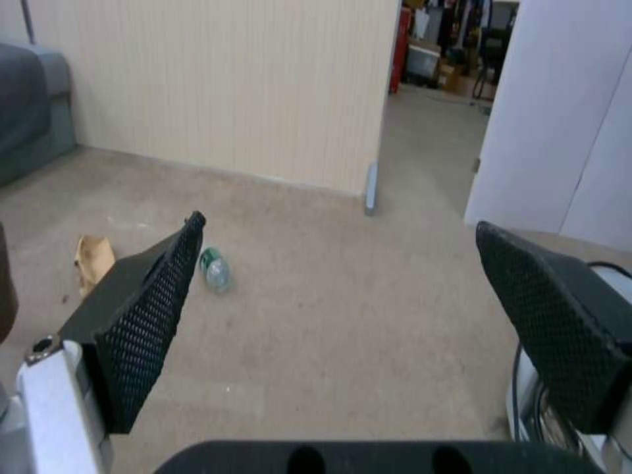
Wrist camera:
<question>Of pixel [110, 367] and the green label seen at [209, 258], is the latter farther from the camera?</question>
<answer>Yes.</answer>
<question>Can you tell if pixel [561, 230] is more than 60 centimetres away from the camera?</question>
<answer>Yes.</answer>
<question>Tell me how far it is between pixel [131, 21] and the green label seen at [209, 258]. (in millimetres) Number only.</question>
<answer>842</answer>
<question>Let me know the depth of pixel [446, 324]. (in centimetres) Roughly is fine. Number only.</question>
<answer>81</answer>
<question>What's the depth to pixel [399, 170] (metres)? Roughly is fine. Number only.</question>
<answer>1.62</answer>
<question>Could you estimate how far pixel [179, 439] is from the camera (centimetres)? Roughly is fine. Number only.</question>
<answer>53</answer>
